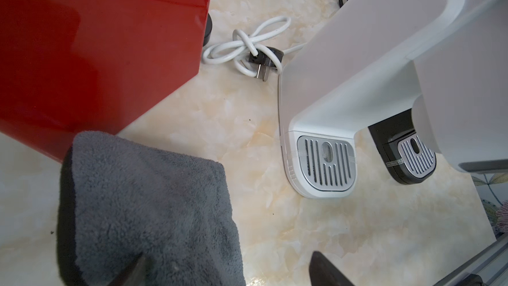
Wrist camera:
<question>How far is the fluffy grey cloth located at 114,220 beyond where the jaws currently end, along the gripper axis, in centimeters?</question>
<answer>About 0.8 centimeters, forward only.</answer>
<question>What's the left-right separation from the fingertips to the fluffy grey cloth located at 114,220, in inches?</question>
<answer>About 2.3 inches left.</answer>
